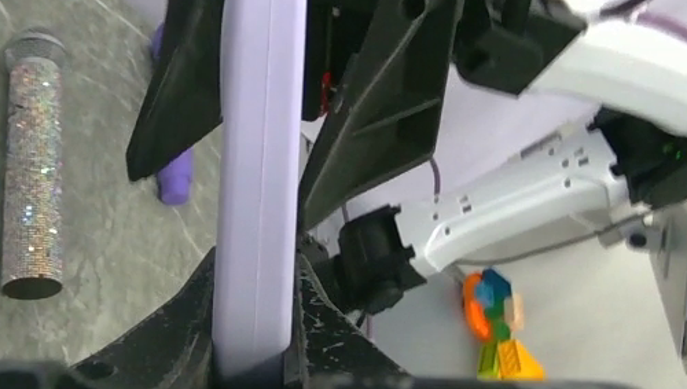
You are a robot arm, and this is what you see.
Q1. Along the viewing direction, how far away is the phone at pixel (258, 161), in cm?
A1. The phone at pixel (258, 161) appears at a camera distance of 9.5 cm.

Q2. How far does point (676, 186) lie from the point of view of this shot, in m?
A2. Looking through the camera, point (676, 186) is about 0.506 m away.

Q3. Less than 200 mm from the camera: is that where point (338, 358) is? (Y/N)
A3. Y.

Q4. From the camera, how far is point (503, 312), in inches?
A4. The z-distance from the camera to point (503, 312) is 42.0 in.

